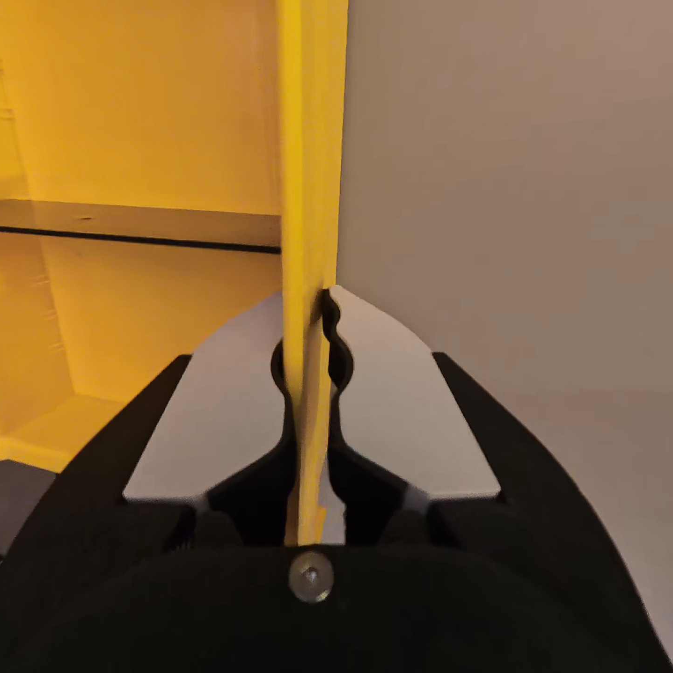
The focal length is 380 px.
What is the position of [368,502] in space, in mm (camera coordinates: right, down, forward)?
(6, 31, 74)

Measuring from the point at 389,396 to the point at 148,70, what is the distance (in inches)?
7.16

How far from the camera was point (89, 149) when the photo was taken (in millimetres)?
179

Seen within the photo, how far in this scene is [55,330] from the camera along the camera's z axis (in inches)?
8.56

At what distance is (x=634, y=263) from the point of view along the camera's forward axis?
0.161 m

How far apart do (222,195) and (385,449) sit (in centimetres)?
15.0

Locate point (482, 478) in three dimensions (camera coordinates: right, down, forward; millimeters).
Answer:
(25, 25, 70)

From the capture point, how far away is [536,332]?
0.180m

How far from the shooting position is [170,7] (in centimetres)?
14.9

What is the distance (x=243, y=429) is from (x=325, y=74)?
95mm

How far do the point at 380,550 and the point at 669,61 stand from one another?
7.33 inches

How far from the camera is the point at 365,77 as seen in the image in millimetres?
152

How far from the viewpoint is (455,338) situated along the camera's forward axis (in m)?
0.189

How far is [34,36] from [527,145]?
9.08 inches

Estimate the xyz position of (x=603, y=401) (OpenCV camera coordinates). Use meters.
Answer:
(0.124, 0.030, 0.186)

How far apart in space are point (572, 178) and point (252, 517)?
16.8 centimetres

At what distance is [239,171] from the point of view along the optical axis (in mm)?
170

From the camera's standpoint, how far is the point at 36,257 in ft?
0.655
